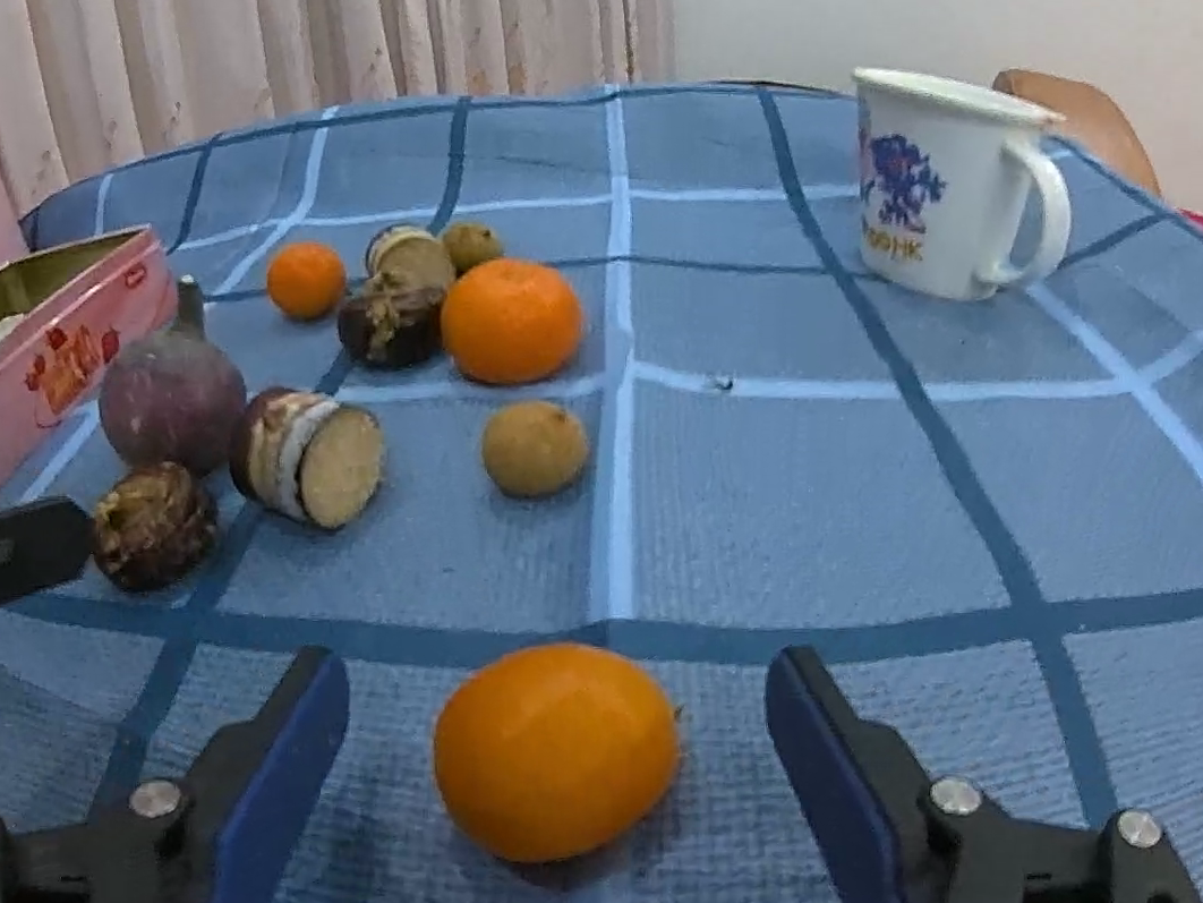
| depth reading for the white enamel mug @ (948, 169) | 0.237 m |
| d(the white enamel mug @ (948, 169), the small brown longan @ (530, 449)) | 0.221 m |
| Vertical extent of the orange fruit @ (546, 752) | 0.030 m |
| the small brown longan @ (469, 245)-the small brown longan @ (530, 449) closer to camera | the small brown longan @ (530, 449) |
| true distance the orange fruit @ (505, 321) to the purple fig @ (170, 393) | 0.107 m |
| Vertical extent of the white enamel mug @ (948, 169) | 0.091 m |
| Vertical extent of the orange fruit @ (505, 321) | 0.033 m |
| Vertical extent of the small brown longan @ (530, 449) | 0.020 m |
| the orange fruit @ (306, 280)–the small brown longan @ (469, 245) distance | 0.076 m |
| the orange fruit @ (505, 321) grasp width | 0.047 m |
